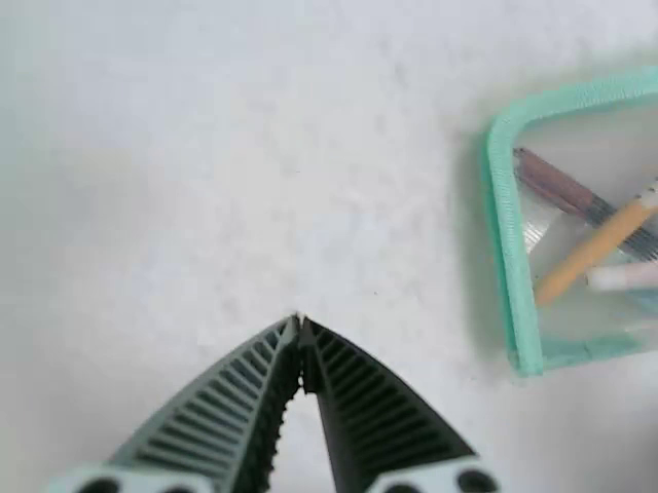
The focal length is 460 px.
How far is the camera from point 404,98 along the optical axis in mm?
215

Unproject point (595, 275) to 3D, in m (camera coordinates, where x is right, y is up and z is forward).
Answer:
(0.130, -0.012, 0.227)

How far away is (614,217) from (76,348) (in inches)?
11.68

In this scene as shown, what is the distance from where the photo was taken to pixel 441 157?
8.75 inches

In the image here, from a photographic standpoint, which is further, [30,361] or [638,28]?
[30,361]

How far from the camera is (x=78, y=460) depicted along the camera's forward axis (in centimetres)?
29.5

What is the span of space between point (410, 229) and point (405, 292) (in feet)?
0.113

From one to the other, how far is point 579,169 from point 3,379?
13.48 inches

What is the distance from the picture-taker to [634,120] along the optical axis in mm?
210

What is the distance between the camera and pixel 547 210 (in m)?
0.225

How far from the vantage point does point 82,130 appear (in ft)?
0.760

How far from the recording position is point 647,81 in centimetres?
20.3

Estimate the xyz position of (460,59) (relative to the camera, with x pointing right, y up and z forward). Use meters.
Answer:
(0.058, 0.086, 0.208)

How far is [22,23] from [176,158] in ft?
0.303

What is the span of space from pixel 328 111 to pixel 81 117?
122mm

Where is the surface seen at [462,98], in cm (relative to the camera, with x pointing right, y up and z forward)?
(6.1, 7.0, 21.3)

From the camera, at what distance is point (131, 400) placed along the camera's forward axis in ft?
0.920

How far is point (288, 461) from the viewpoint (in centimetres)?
28.4

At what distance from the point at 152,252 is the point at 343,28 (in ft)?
0.487
